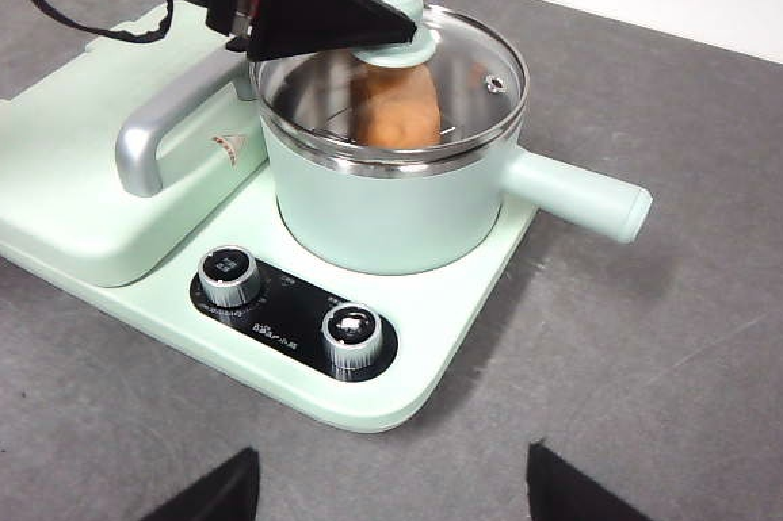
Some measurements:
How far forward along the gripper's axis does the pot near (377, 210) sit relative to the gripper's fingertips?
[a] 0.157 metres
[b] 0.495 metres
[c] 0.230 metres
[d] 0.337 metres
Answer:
c
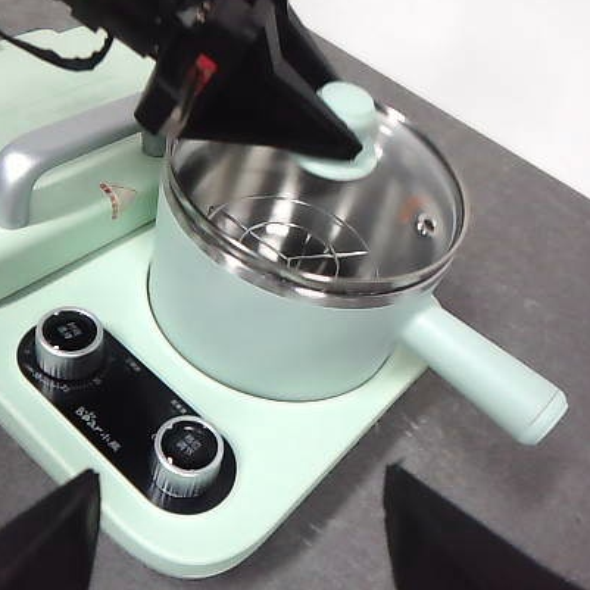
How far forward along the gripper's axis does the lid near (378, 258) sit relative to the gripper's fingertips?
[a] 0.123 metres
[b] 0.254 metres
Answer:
b
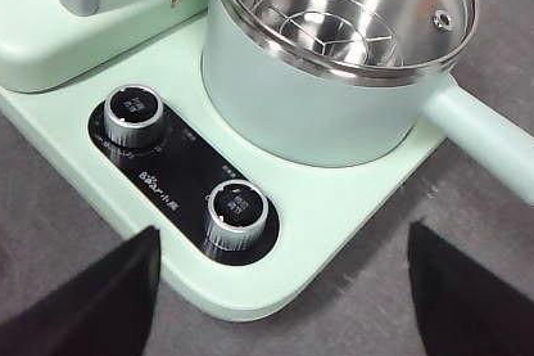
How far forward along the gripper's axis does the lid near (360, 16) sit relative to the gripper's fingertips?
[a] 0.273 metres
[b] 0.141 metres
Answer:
a
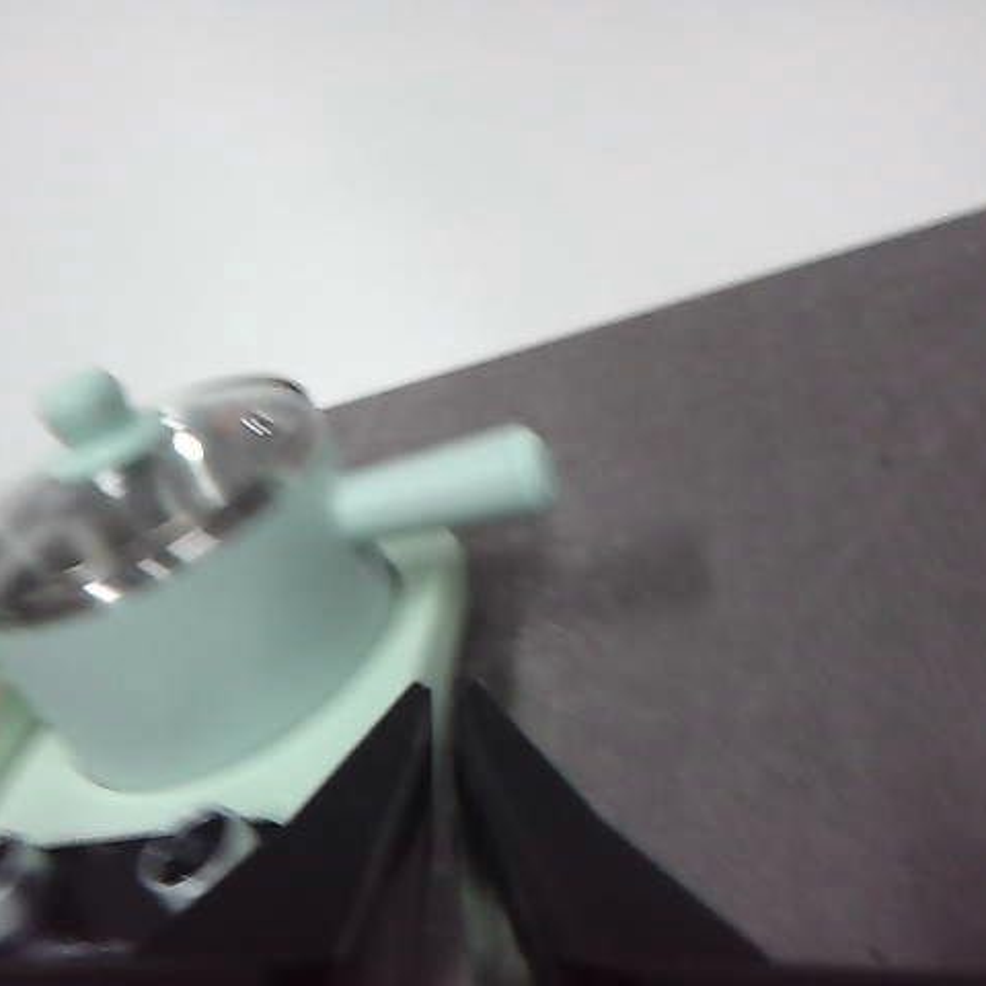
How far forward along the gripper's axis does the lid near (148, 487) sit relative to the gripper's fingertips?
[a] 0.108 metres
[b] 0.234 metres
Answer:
b
